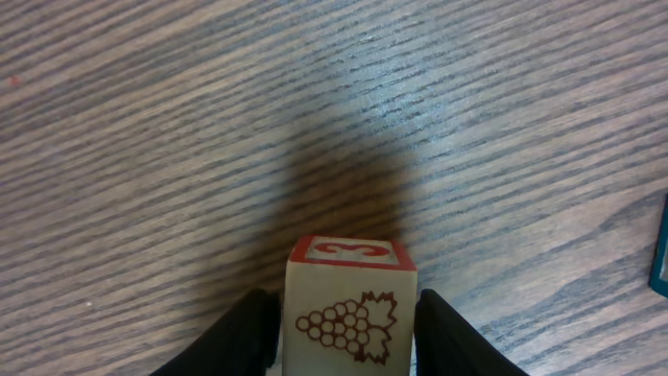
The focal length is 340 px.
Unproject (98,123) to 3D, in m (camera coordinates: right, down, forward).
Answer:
(-0.075, -0.021, 0.106)

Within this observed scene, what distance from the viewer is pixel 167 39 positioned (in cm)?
10.3

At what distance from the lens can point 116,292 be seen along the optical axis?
0.11m

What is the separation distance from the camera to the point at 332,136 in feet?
0.34

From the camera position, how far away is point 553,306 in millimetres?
102

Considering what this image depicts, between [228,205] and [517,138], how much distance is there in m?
0.09

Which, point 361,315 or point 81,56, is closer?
point 361,315

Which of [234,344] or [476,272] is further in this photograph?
[476,272]

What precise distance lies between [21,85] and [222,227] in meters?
0.08

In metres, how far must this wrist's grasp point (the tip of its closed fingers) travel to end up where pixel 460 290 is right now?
0.04

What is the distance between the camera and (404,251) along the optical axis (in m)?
0.09

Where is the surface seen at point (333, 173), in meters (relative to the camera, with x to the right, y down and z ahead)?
(-0.001, -0.005, 0.103)

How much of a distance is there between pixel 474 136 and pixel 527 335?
2.50 inches

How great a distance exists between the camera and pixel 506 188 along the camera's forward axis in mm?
101

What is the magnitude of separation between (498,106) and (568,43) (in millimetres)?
26

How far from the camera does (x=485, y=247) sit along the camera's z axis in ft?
0.34

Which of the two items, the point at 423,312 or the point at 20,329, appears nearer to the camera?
the point at 423,312

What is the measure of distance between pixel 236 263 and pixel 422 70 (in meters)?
0.08

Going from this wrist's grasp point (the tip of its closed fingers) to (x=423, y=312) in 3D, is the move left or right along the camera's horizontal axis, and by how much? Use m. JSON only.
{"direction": "right", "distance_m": 0.023}

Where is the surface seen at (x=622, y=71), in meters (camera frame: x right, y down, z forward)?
(0.083, -0.034, 0.096)

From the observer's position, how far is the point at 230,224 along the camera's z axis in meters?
0.11

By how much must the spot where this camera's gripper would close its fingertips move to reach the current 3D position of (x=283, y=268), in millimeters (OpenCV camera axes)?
(-15, -9, 10)

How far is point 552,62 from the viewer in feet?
0.32

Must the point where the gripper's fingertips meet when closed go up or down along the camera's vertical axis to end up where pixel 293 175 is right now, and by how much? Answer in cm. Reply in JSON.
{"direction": "up", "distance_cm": 3.8}
